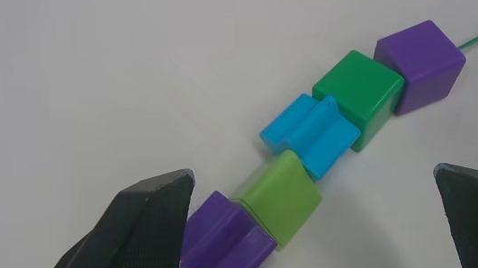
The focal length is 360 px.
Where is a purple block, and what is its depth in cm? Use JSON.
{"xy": [419, 52], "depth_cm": 16.7}
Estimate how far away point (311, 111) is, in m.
0.162
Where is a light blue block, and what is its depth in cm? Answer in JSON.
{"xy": [311, 129], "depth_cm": 15.6}
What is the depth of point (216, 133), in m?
0.187
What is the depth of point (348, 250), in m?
0.150
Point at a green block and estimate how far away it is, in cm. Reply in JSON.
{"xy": [365, 88], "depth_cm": 16.1}
